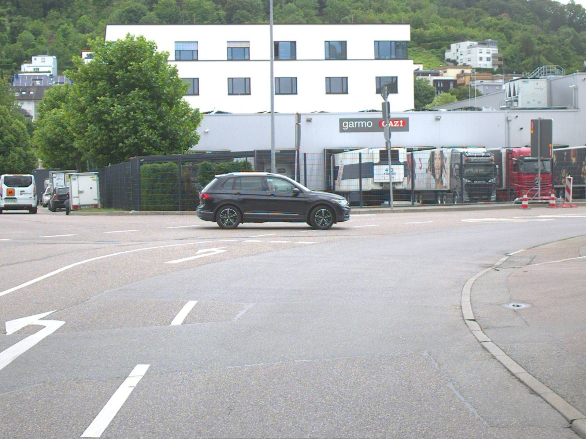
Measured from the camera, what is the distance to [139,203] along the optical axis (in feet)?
168

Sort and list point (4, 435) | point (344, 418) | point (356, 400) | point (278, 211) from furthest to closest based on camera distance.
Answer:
1. point (278, 211)
2. point (356, 400)
3. point (344, 418)
4. point (4, 435)

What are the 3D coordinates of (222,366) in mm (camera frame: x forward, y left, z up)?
(10604, 594, -1239)

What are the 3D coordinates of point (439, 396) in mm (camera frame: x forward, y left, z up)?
(9255, -1076, -1295)

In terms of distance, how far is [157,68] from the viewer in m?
61.7

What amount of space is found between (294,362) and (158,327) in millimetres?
2985

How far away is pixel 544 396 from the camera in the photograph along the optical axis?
9.23 metres

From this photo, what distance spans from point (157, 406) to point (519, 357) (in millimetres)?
3808

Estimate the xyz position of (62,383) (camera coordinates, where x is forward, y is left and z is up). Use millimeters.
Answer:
(9645, 1777, -1260)

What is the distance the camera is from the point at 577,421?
814 cm

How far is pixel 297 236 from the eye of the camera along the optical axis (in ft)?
109

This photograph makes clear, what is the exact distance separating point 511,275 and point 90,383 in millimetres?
12645

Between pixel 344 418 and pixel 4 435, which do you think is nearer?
pixel 4 435

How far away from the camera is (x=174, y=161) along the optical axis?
56267 mm

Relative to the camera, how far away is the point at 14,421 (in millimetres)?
8010

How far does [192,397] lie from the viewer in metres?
9.08

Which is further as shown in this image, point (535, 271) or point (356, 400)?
point (535, 271)

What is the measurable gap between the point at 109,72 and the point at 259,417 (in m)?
55.2

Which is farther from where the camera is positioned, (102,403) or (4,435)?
(102,403)

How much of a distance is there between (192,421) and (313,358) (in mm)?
3108

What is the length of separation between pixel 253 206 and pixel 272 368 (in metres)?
25.4

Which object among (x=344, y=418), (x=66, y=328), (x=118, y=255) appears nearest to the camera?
(x=344, y=418)

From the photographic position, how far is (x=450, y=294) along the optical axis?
17.4m
